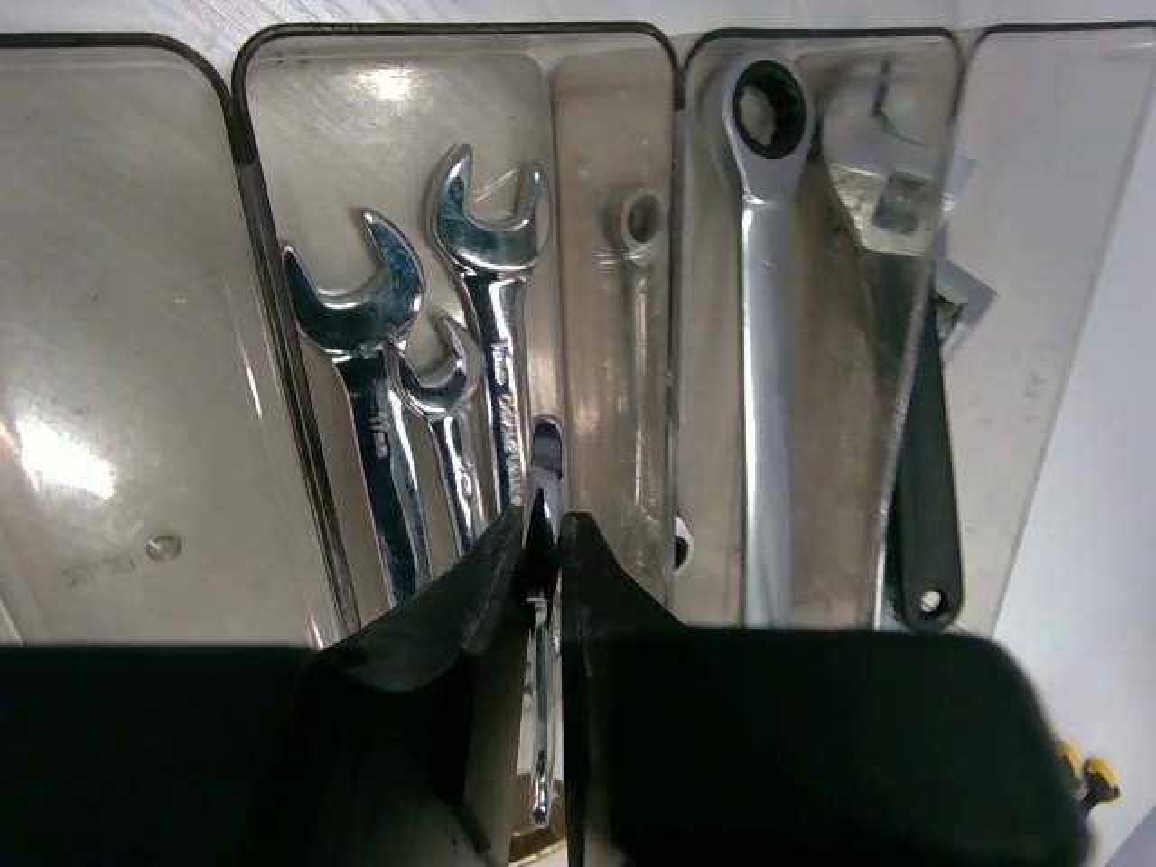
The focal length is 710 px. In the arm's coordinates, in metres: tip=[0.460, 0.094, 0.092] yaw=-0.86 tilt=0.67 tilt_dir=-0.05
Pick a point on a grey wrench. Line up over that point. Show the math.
Grey wrench: pixel (768, 154)
Where the gripper would land: (451, 431)
Gap right in the image ≈ 0.092 m
Gap up in the image ≈ 0.071 m
Image right, in the arm's axes = (cos(yaw), sin(yaw)) = (cos(-0.86), sin(-0.86)) = (0.652, -0.758)
Image up, in the arm's axes = (-sin(yaw), cos(yaw)) = (0.758, 0.652)
Move = gap right × image right + gap up × image up = 0.092 × (0.652, -0.758) + 0.071 × (0.758, 0.652) = (0.114, -0.023) m
New position = tip + move = (0.460, 0.094) + (0.114, -0.023) = (0.574, 0.071) m
Distance to move = √(0.114² + (-0.023)²) = 0.116 m
Lined up before moving (within 0.02 m)? 0.116 ≥ 0.02, so no
